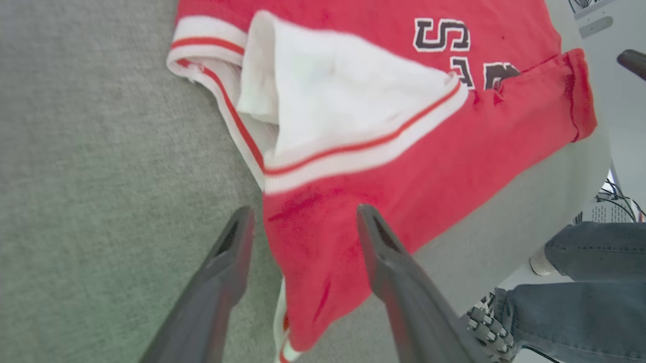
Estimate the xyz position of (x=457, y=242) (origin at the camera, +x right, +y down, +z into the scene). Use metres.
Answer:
(0.097, 0.044, 0.221)

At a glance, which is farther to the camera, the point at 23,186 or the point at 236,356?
the point at 236,356

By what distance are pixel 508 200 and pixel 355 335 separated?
0.18 meters

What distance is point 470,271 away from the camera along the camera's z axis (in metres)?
0.23

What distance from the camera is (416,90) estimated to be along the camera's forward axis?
155 mm

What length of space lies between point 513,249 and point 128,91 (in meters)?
0.30

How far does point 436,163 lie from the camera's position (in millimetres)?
183

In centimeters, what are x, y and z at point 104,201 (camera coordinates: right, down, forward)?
(-8.1, 0.8, 10.4)

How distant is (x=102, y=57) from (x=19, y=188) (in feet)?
0.18

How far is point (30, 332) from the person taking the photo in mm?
92

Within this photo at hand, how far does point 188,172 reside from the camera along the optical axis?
0.12 meters

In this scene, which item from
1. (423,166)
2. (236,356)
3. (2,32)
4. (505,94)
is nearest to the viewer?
(2,32)

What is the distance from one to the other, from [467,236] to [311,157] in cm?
16.1

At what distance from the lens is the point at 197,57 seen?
0.12 m

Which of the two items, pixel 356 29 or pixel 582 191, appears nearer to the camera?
pixel 356 29

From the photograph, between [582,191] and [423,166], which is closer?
[423,166]

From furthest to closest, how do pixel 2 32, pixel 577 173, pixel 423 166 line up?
pixel 577 173, pixel 423 166, pixel 2 32

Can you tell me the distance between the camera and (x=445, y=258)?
0.21 m

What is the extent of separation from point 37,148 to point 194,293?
84 mm

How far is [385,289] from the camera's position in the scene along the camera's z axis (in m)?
0.08

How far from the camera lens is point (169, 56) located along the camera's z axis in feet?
0.38

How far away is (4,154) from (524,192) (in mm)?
349

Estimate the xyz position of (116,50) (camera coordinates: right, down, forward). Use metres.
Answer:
(-0.082, -0.052, 0.108)
